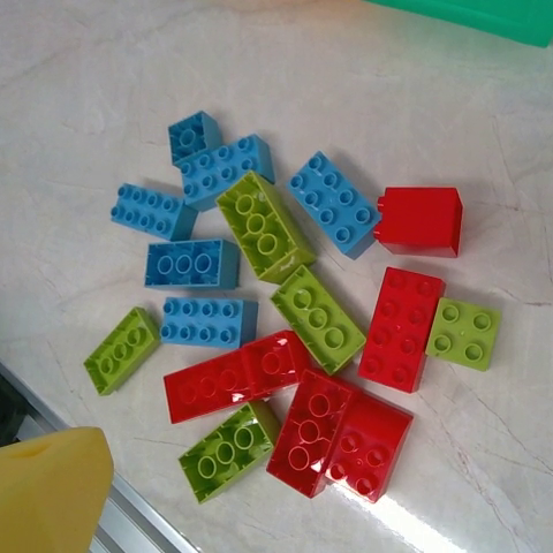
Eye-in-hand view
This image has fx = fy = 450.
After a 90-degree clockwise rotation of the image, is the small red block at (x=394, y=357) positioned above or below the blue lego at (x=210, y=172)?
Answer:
below
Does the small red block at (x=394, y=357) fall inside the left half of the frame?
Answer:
no
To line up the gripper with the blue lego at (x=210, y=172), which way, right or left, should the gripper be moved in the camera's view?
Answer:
left
